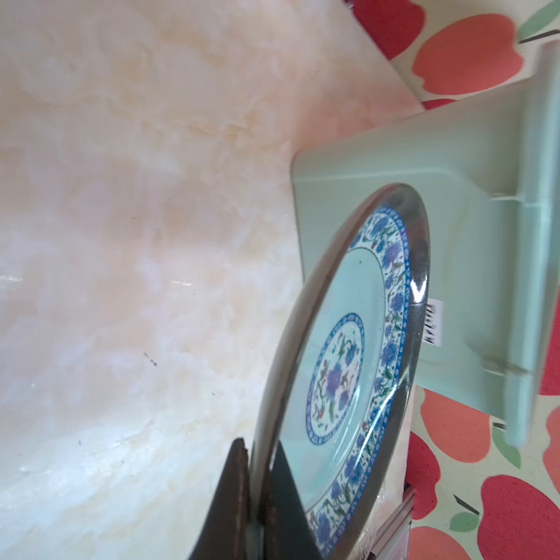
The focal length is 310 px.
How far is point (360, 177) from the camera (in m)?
0.256
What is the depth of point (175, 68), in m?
0.218
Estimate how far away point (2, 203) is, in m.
0.161
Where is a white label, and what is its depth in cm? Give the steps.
Location: (437, 337)
Opposite edges: (431, 344), (437, 300)
Span in the image = √((437 - 431)² + (344 - 300)²) = 44 px
Real span ≈ 3.6 cm
Depth = focal length × real span / span in the image = 310 × 3.6 / 44 = 25.4 cm
